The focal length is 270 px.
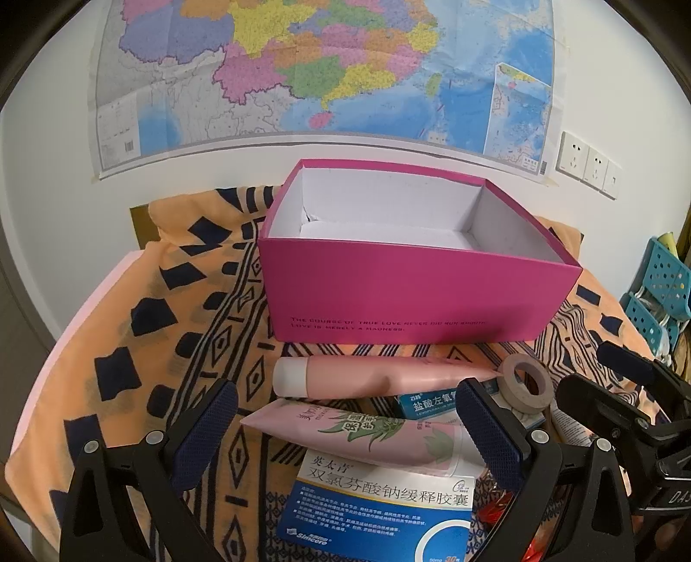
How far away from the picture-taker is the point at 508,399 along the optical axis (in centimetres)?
17.3

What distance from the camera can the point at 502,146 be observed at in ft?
1.128

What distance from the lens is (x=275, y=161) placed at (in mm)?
377

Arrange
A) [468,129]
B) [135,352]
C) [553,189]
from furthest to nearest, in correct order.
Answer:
1. [553,189]
2. [468,129]
3. [135,352]

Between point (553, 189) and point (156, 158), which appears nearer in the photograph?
point (156, 158)

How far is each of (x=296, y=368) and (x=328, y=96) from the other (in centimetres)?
38.0

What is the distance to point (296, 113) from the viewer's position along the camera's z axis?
1.072ft

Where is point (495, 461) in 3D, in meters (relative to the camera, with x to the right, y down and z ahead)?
(0.050, 0.053, 0.069)

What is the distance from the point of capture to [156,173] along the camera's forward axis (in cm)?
36.3

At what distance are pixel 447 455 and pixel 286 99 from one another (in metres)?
0.461

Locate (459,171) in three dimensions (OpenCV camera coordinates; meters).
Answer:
(0.191, -0.225, 0.384)

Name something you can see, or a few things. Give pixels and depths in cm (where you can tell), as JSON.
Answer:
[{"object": "pink tube", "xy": [380, 383], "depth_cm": 17.4}, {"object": "blue medicine carton", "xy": [380, 506], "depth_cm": 11.5}, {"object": "tape roll", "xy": [525, 386], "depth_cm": 18.7}, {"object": "open magenta box", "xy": [405, 294], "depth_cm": 19.6}, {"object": "wall map", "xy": [302, 65]}]

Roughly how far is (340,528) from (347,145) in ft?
1.470

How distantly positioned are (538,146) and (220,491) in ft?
2.071

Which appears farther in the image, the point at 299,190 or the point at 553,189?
the point at 553,189

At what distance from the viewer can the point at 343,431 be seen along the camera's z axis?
0.138 metres

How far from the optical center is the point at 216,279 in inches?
11.85

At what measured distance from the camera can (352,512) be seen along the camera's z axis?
0.366ft
